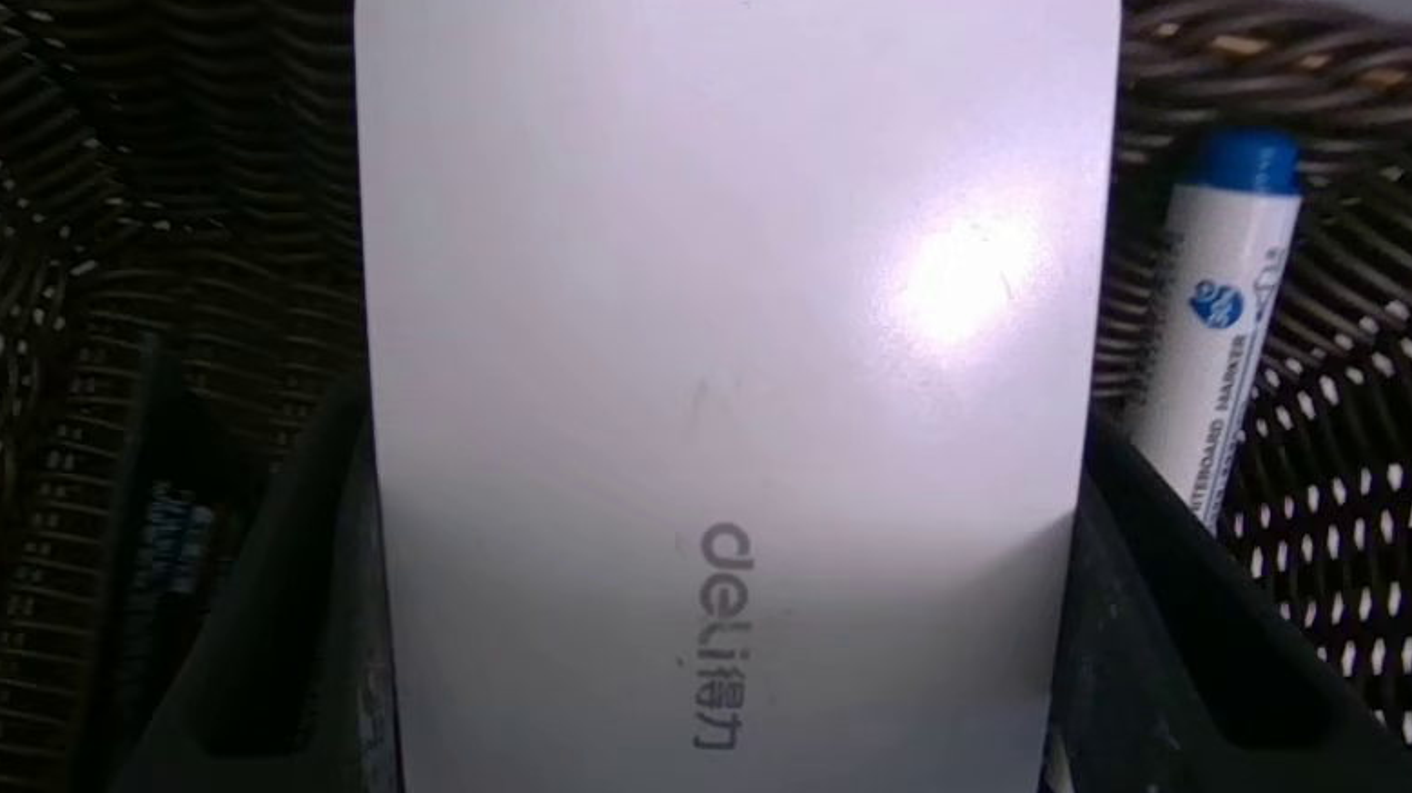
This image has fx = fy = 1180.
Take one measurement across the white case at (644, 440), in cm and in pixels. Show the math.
Physical size ≈ 6.4 cm
Endpoints: (378, 442), (1080, 437)
Size in the image = √((1080 - 378)² + (442 - 437)²) = 702 px
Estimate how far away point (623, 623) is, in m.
0.112
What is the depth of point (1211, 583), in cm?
9.9
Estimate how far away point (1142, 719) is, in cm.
9.2
